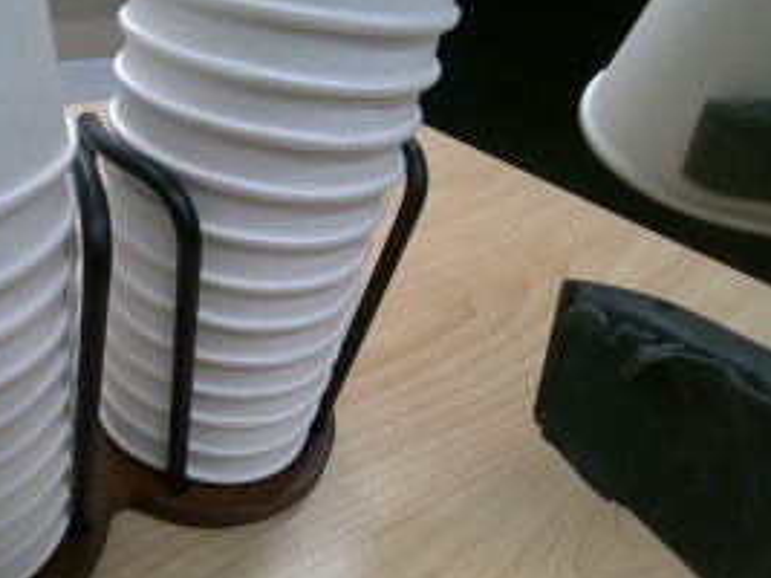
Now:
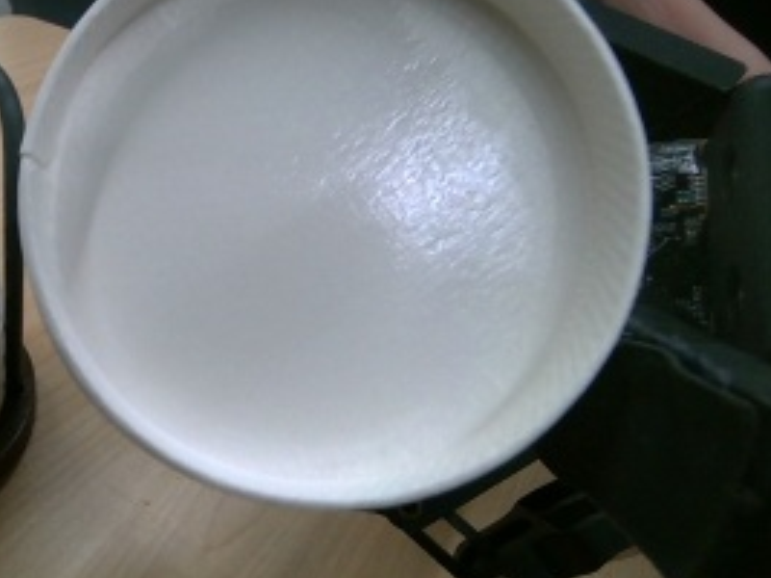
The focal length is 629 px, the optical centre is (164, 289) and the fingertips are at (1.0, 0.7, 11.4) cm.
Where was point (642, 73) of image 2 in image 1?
out of view
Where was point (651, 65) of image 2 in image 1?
out of view
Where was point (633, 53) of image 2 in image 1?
out of view
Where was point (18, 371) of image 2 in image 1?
[326, 411]
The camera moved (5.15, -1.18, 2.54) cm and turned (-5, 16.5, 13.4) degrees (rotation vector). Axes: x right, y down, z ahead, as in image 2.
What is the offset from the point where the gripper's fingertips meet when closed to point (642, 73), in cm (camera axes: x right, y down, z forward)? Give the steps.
Match in image 1: out of view, so can't triangulate
Depth by eye ≈ 12.2 cm
Right of the camera = (x − centre x) × depth / focal length = (642 − 164) × 12.2 / 629 = 9.3 cm
Down from the camera = (y − centre y) × depth / focal length = (73 − 289) × 12.2 / 629 = -4.2 cm
Offset = (right, down, depth) − fingertips = (9.3, -4.2, 12.2) − (1.0, 0.7, 11.4) = (8.3, -4.9, 0.8) cm
Between the fingers? no
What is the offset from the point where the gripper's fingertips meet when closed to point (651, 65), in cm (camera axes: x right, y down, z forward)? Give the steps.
Match in image 1: out of view, so can't triangulate
Depth by eye ≈ 12.0 cm
Right of the camera = (x − centre x) × depth / focal length = (651 − 164) × 12.0 / 629 = 9.3 cm
Down from the camera = (y − centre y) × depth / focal length = (65 − 289) × 12.0 / 629 = -4.3 cm
Offset = (right, down, depth) − fingertips = (9.3, -4.3, 12.0) − (1.0, 0.7, 11.4) = (8.3, -5.0, 0.6) cm
Between the fingers? no
